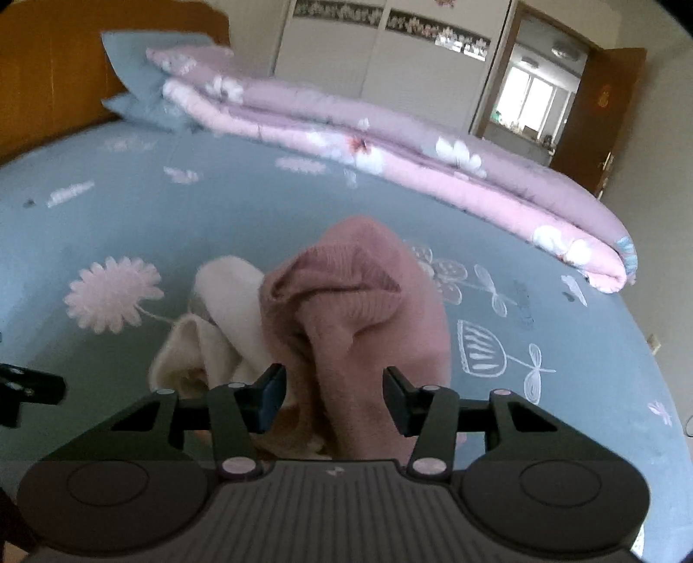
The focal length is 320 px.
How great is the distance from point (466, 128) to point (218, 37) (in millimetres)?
1693

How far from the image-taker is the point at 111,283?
0.346m

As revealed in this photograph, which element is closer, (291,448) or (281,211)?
(291,448)

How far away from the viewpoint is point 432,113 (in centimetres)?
191.6

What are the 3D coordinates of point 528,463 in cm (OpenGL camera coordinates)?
(3.9, -3.4, -5.1)

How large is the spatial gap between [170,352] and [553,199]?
2.980 ft

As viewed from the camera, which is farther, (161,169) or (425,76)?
(425,76)

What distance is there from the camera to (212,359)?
201mm

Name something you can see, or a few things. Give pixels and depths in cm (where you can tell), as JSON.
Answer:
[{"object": "garment", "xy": [347, 311], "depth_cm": 16.7}, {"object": "headboard", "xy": [55, 60]}]

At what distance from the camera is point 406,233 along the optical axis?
620 millimetres

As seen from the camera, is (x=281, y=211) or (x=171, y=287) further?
(x=281, y=211)

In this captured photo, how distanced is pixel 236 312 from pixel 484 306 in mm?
413

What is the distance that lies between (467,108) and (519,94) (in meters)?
3.502

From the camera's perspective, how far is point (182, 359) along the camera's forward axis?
0.630 feet

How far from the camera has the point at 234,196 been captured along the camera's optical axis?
586mm

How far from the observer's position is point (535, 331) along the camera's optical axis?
469 millimetres

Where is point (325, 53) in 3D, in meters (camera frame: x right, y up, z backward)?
(-0.094, 1.801, -1.880)

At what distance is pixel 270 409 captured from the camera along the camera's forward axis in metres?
0.108
